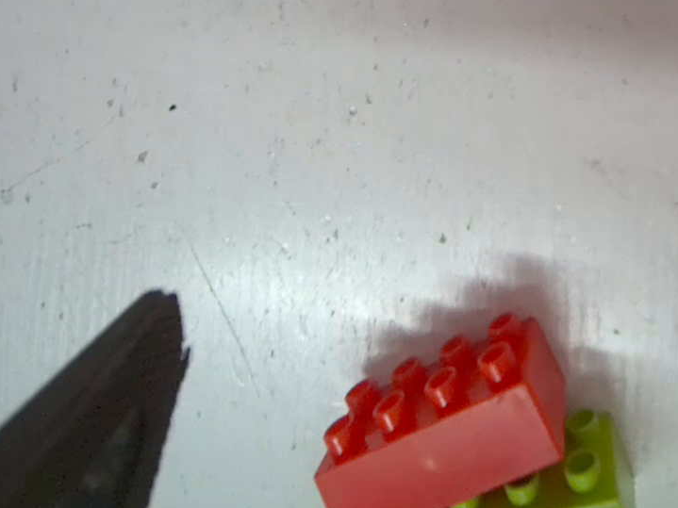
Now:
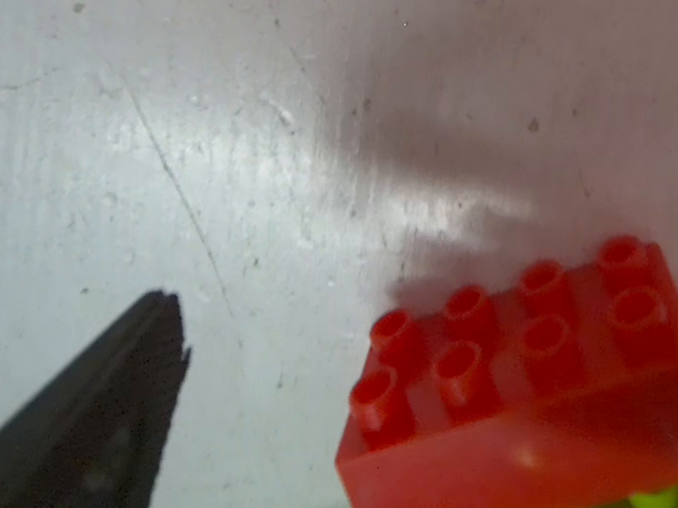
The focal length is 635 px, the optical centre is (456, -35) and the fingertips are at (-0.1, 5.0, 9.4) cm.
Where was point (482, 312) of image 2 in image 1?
[415, 373]
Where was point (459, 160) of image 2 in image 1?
[398, 268]
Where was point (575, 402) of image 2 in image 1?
[460, 423]
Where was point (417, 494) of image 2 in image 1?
[364, 496]
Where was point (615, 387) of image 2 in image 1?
[484, 410]
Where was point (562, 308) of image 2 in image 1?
[459, 363]
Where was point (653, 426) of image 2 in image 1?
[509, 436]
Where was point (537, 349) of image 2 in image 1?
[437, 389]
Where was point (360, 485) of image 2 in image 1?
[331, 493]
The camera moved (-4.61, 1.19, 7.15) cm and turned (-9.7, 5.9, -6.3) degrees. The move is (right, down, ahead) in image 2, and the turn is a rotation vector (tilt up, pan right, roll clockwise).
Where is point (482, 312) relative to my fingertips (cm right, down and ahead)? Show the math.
Match in image 1: (415, 373)
Lens distortion: small
Corrected for the turn = (415, 373) rotated by (9.7, -5.9, 6.3) degrees = (319, 230)
Shift in x = 319 - 482 = -163 px
Pixels from centre = 319 - 456 = -137 px
Depth = (focal length × move right - pixels from centre × move ahead) / shift = (635 × (-4.61) - (-137) × 7.15) / (-163) = (-2927.35 - (-979.55)) / (-163) = -1947.8 / (-163) = 11.9 cm
Right of the camera ≈ 0.5 cm
Down from the camera ≈ 6.0 cm
Offset = (right, down, depth) - fingertips = (0.5, 6.0, 11.9) - (-0.1, 5.0, 9.4) = (0.6, 1.0, 2.5) cm
Between the fingers? no
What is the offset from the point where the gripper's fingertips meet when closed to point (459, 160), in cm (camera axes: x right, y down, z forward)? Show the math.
Match in image 1: (398, 268)
Lens distortion: small
Corrected for the turn = (398, 268) rotated by (9.7, -5.9, 6.3) degrees = (311, 138)
Shift in x = 311 - 459 = -148 px
Pixels from centre = 311 - 456 = -145 px
Depth = (focal length × move right - pixels from centre × move ahead) / shift = (635 × (-4.61) - (-145) × 7.15) / (-148) = (-2927.35 - (-1036.75)) / (-148) = -1890.6 / (-148) = 12.8 cm
Right of the camera ≈ 0.1 cm
Down from the camera ≈ 3.7 cm
Offset = (right, down, depth) - fingertips = (0.1, 3.7, 12.8) - (-0.1, 5.0, 9.4) = (0.2, -1.3, 3.4) cm
Between the fingers? no
